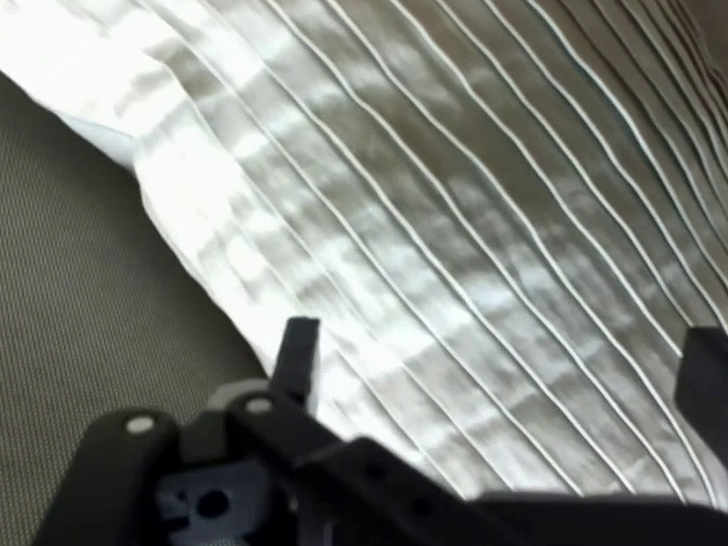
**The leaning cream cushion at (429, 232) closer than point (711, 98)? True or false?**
True

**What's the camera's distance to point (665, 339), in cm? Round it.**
21 centimetres

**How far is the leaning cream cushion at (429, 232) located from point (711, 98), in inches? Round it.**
5 inches

